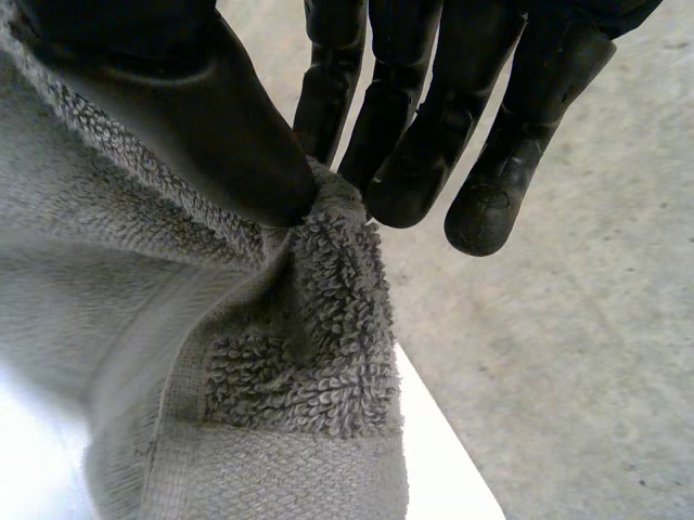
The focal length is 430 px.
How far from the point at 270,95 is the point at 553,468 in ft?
2.795

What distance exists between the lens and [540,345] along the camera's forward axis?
64.6 cm

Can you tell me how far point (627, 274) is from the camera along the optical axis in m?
0.582

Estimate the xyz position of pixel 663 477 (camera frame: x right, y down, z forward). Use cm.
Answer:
(43.3, 29.9, 57.3)

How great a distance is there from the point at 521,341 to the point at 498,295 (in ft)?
0.259

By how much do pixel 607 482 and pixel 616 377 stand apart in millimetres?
156

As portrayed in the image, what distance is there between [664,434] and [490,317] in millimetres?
267

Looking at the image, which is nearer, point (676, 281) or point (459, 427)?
point (676, 281)

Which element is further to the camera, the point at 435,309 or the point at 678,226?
the point at 435,309

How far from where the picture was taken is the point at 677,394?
1.837 feet

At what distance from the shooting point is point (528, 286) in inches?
25.60

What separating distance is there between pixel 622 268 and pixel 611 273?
1.6 centimetres

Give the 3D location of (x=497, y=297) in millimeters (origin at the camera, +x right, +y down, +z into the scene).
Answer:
(244, 65, 676)

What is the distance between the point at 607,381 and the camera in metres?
0.601

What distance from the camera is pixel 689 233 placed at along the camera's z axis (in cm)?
54.4

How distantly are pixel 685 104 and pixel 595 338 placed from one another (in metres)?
0.327

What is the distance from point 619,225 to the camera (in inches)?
22.96

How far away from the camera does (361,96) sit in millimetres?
792

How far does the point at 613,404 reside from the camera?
599 millimetres

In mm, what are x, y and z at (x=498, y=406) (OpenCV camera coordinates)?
(250, 243, 685)

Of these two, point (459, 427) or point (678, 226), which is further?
point (459, 427)
